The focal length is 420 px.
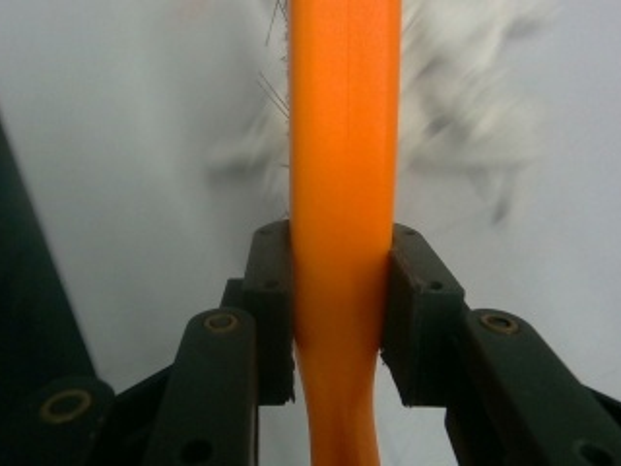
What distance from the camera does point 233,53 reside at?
8.28 inches

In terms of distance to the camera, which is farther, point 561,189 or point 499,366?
point 561,189

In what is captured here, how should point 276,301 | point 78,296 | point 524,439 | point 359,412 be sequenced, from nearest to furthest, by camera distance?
point 524,439 < point 276,301 < point 359,412 < point 78,296

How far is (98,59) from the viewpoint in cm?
20.6

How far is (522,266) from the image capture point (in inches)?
8.13

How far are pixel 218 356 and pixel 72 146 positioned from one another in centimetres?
18.2

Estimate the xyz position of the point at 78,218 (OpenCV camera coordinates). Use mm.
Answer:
(-111, -7, 197)

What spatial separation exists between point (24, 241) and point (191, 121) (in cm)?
10.5

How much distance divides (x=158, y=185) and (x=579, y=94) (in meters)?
0.22

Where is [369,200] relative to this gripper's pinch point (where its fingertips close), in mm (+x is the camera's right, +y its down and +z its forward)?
(7, -13, -27)

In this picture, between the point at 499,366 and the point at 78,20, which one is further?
the point at 78,20

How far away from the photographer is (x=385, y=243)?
3.54 inches

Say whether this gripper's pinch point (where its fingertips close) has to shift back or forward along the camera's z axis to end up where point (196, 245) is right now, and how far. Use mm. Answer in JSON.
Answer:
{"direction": "forward", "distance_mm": 86}

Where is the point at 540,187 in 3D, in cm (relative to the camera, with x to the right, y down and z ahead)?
(11.3, -2.2, 21.1)

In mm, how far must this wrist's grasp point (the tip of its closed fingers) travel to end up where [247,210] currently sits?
97

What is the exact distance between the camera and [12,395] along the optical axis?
203 millimetres

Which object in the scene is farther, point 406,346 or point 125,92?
point 125,92

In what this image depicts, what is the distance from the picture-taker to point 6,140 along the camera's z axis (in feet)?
0.68

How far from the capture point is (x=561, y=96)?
8.52 inches

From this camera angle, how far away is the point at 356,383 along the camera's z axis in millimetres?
94

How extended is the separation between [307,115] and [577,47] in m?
0.21

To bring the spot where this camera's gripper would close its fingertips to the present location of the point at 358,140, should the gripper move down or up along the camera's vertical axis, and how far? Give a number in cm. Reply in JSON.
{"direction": "up", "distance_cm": 2.5}

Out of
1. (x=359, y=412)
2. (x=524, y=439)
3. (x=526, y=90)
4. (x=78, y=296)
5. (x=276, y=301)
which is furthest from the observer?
(x=526, y=90)

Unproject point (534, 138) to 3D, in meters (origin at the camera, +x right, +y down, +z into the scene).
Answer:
(0.112, -0.047, 0.213)

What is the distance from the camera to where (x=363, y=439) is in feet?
0.32

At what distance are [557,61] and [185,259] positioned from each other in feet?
0.69

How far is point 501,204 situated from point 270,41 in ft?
0.46
